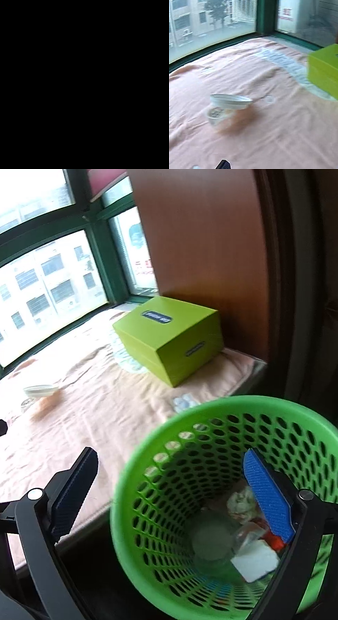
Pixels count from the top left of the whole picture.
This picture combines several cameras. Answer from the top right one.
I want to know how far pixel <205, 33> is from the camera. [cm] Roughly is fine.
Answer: 66
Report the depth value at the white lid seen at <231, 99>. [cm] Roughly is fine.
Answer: 31
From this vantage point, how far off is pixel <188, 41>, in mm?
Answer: 618
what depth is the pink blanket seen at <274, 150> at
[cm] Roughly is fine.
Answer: 25
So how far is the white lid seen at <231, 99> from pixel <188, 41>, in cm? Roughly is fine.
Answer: 46
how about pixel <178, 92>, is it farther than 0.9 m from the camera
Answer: No
